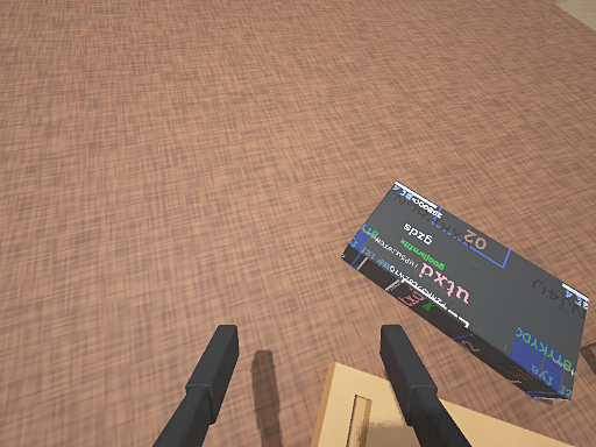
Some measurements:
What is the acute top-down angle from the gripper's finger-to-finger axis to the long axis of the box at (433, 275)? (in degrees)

37 degrees

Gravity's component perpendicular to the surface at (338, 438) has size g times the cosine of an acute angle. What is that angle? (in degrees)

0 degrees

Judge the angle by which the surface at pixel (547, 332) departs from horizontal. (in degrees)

0 degrees

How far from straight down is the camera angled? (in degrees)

30 degrees

